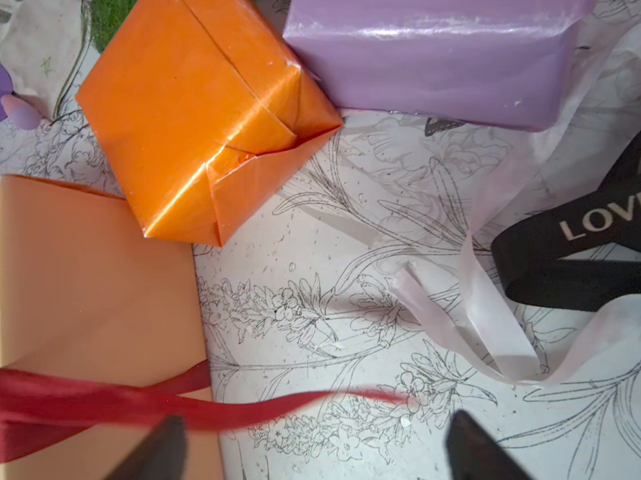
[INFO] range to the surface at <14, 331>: 16 centimetres
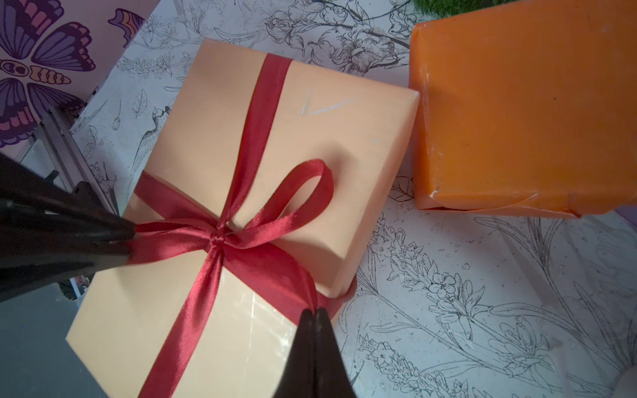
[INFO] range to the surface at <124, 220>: 15 centimetres
